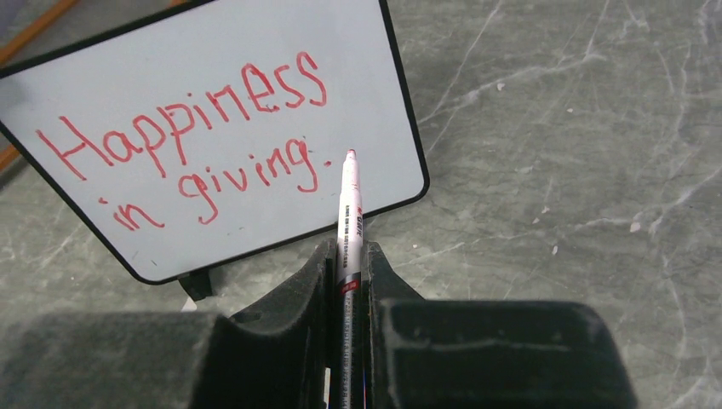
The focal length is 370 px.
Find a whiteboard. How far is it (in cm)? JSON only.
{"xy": [186, 121], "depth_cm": 28.5}
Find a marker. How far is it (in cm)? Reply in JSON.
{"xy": [346, 371], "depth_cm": 10.3}
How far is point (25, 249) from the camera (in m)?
0.433
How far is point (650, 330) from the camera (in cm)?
30.6
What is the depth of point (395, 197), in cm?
34.6
